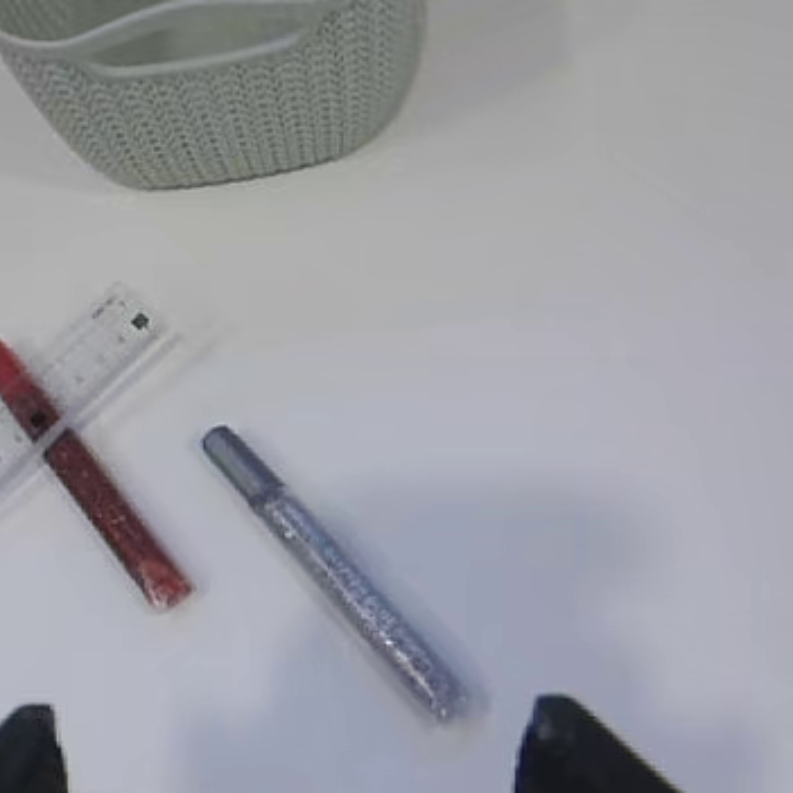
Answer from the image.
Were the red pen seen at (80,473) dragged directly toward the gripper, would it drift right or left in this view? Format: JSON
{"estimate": "right"}
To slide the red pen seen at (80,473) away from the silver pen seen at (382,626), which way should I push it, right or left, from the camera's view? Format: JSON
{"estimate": "left"}
